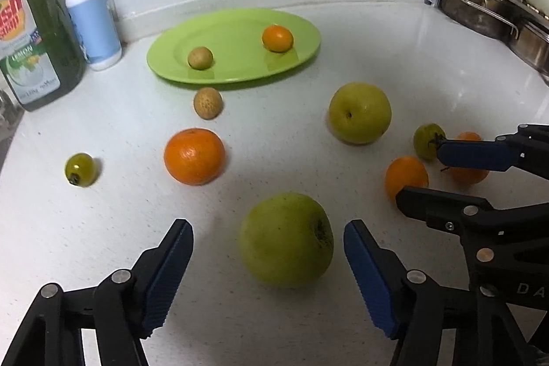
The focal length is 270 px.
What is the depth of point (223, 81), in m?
0.247
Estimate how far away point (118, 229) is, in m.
0.166
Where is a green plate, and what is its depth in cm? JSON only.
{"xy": [231, 33], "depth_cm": 35.8}
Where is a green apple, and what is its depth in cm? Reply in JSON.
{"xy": [287, 240], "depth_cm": 11.4}
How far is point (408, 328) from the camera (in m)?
0.051
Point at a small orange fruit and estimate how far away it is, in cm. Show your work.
Position in the image: (194, 155)
Opposite edges: (194, 128), (194, 185)
Apparent size = 185 - 128 = 57 px
True size ≈ 3.8 cm
Depth = focal length * true size / apparent size = 270 * 3.8 / 57 = 18.0 cm
